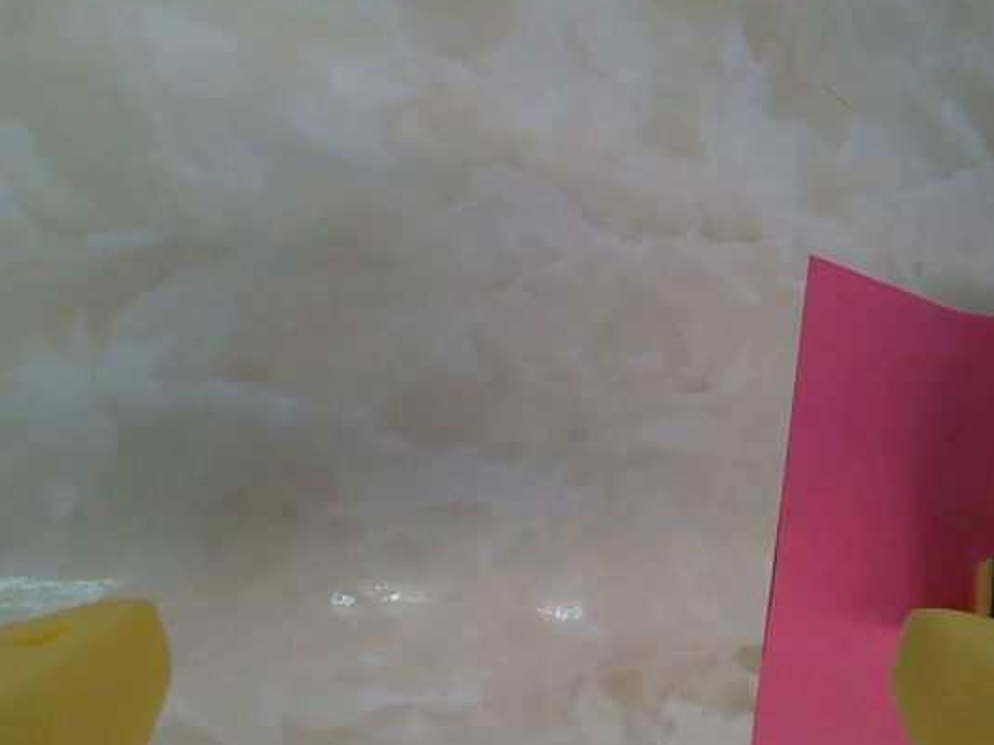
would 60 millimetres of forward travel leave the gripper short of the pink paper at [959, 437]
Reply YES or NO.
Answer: YES
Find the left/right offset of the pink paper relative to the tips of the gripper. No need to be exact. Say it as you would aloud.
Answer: right one hundred twenty-seven millimetres
